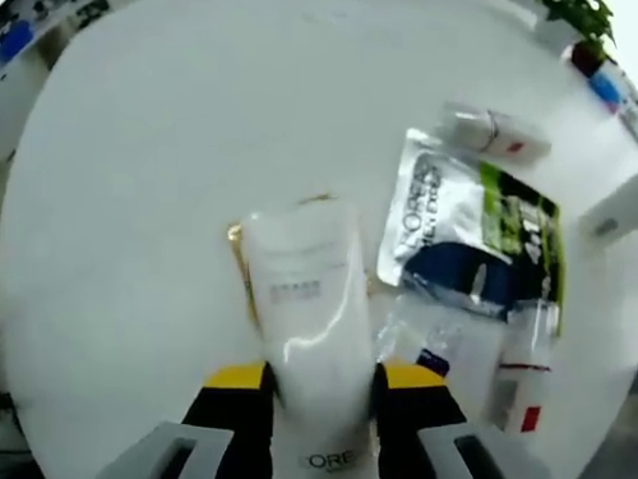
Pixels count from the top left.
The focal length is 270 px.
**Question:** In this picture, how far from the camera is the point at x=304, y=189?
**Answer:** Roughly 16.1 cm.

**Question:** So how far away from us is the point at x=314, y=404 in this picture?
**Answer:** Looks like 9.4 cm.

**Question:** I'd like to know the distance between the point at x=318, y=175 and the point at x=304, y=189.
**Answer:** Best guess: 1.4 cm.

